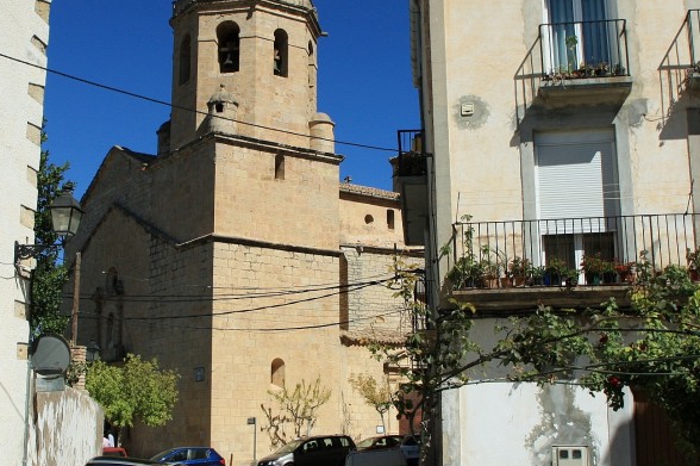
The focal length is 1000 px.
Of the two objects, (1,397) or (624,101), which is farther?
(624,101)

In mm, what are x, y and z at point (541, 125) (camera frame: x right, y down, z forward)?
(2731, -1534, 14467)

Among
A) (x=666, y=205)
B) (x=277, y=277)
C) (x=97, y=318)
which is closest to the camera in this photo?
(x=666, y=205)

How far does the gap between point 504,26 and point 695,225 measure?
3.95 m

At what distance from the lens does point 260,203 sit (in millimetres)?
37435

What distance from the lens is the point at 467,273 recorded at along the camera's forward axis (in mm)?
13188

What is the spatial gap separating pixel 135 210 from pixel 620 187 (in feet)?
103

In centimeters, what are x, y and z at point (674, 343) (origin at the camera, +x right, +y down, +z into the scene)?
(312, 107, 979)

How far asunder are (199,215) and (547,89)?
80.7 ft

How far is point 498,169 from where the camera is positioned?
14.4 metres

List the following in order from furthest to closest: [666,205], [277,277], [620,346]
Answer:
[277,277] → [666,205] → [620,346]

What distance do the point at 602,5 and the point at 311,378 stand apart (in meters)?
24.0

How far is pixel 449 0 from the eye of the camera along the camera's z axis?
1508cm

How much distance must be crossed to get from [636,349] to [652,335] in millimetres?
217

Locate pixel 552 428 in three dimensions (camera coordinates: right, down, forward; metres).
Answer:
(2.70, 2.60, 13.46)

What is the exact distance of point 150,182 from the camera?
41.4 meters

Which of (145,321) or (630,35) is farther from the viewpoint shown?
(145,321)

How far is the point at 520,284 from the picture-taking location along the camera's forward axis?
13724mm

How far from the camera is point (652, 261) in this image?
45.0ft

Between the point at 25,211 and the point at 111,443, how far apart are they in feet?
58.5

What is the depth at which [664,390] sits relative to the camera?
423 inches

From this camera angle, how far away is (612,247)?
1420cm

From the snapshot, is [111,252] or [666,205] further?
[111,252]
